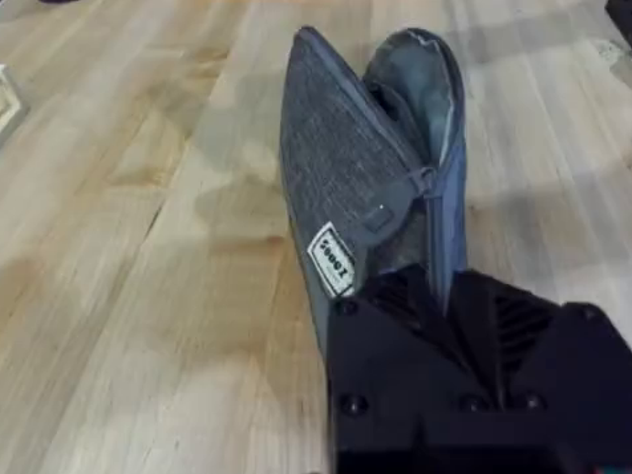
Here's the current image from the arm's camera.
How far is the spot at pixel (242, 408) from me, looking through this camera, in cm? 23.2 cm.
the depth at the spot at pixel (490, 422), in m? 0.097 m.
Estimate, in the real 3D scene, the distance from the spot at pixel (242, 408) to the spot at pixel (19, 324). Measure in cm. 14.0 cm.
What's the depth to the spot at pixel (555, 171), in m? 0.337 m.
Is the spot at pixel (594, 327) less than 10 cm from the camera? No.
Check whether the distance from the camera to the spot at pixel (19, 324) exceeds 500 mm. No.
